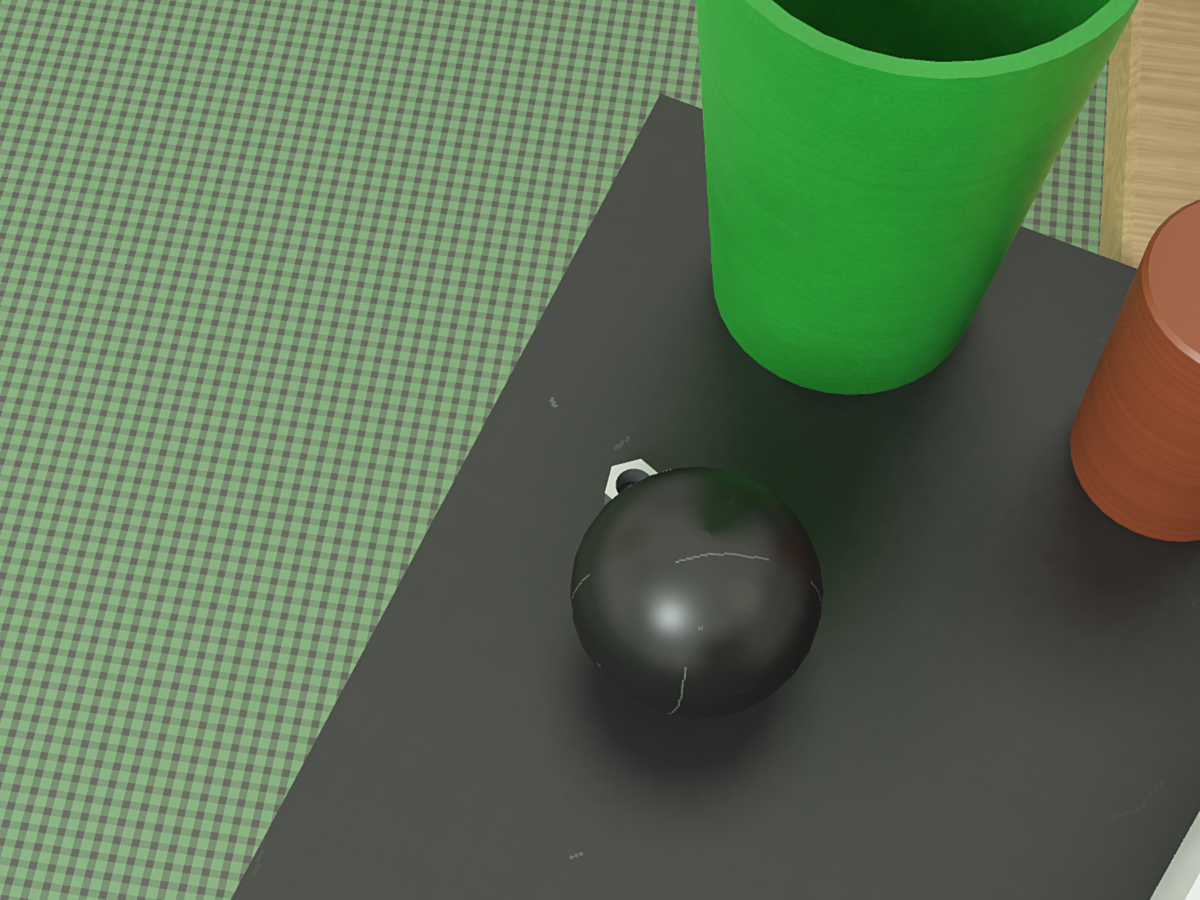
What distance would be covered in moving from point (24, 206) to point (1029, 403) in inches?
32.95

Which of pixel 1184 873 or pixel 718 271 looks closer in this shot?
pixel 1184 873

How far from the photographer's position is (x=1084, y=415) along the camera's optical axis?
0.418m

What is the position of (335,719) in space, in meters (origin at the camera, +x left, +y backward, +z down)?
(0.046, -0.402, 0.047)

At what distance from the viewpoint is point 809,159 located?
1.186 feet

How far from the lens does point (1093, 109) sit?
1218 millimetres

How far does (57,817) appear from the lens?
1.021 m

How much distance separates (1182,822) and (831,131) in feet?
0.451

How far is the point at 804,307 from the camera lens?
407 millimetres

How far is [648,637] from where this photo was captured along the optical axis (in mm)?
372

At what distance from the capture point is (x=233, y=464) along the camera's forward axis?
1107 millimetres

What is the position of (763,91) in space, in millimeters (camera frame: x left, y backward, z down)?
(-25, -354, -55)

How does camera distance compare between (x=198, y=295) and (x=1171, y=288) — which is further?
(x=198, y=295)

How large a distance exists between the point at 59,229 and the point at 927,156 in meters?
0.880

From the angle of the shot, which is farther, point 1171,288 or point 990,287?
point 990,287

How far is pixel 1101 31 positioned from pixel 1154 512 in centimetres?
10.9

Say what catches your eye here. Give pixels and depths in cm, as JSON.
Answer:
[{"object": "ball", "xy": [696, 593], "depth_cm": 37.0}]

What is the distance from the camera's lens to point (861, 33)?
1.383 ft
